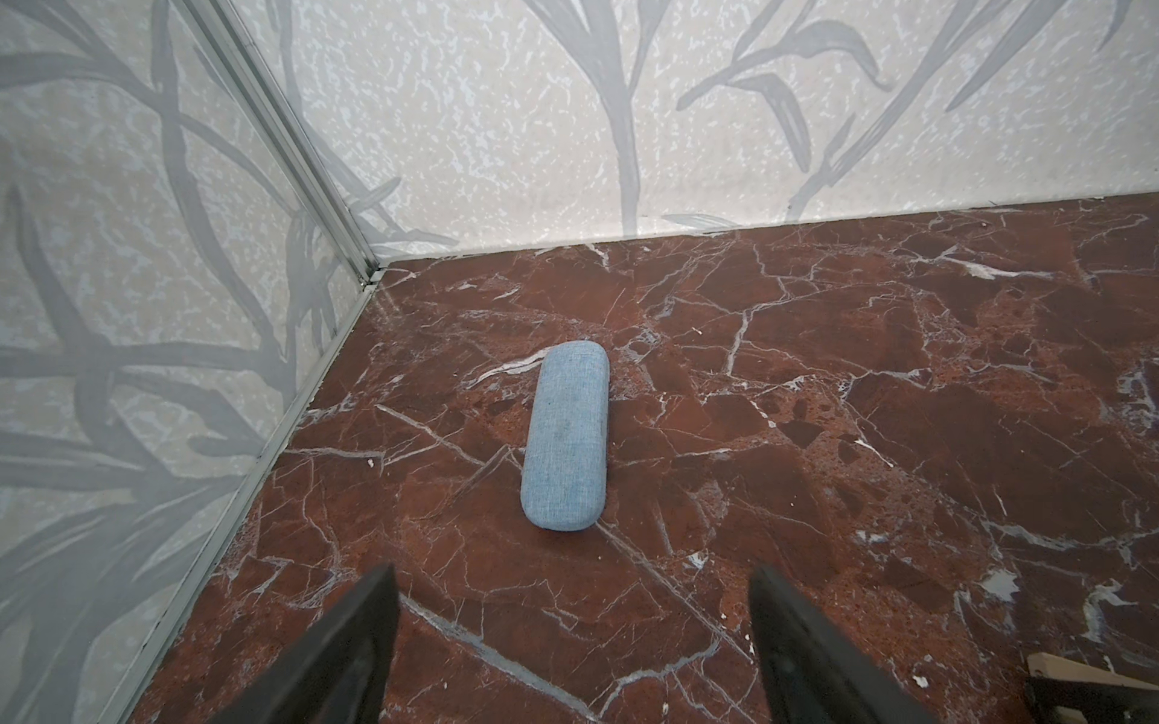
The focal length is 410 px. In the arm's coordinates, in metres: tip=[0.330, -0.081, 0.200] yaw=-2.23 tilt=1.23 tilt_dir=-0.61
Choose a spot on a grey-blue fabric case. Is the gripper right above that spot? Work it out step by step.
Grey-blue fabric case: pixel (565, 458)
Spot straight below the gripper: (615, 702)
Gap right in the picture: about -0.025 m
Gap up in the picture: about 0.127 m
Picture right, in the arm's axes = (cos(yaw), sin(yaw)) = (cos(-2.23), sin(-2.23)) = (-0.612, -0.790)
Picture up, in the arm's axes = (-sin(yaw), cos(yaw)) = (0.790, -0.612)
Move = gap right * picture right + gap up * picture up = -0.025 * (-0.612, -0.790) + 0.127 * (0.790, -0.612) = (0.116, -0.058) m
New position = tip + move = (0.330, -0.081) + (0.116, -0.058) = (0.446, -0.139) m
Distance to move = sqrt(0.116^2 + (-0.058)^2) = 0.130 m
Lined up (within 0.02 m)? 0.130 >= 0.02, so no
